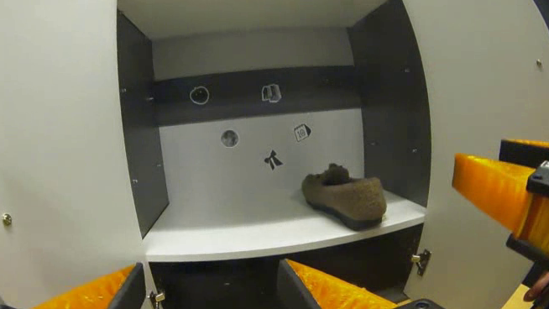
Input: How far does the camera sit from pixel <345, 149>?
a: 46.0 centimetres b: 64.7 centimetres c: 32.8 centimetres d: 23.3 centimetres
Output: b: 64.7 centimetres
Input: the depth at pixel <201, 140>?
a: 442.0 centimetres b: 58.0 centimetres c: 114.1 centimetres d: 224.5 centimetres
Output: b: 58.0 centimetres
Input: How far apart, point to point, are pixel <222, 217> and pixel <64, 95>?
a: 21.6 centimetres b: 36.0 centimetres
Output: b: 36.0 centimetres
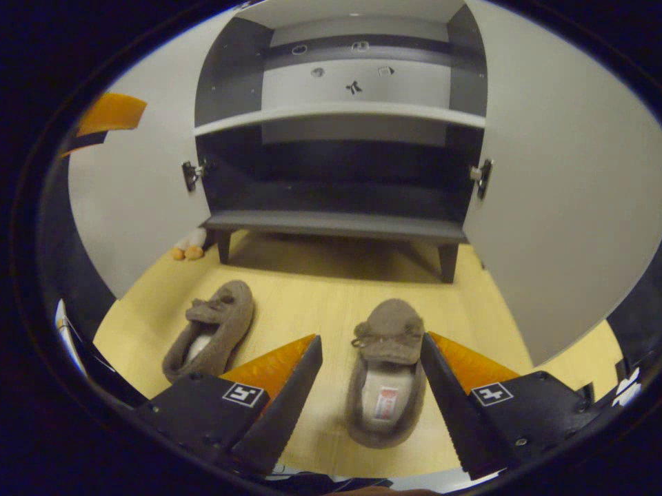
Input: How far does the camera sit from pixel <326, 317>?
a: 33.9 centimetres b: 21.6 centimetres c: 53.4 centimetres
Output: a: 33.9 centimetres
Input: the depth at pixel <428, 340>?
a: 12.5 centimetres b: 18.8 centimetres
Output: a: 12.5 centimetres
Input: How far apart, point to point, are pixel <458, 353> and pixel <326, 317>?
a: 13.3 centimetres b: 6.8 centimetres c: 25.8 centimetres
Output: c: 25.8 centimetres
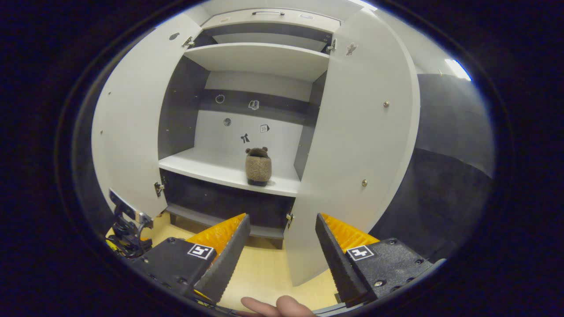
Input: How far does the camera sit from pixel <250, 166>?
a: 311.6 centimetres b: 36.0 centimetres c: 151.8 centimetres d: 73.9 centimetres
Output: b: 36.0 centimetres
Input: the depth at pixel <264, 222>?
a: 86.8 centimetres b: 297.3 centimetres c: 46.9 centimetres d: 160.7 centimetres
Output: c: 46.9 centimetres
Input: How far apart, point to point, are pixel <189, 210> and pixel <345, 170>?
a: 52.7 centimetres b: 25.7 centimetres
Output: a: 52.7 centimetres
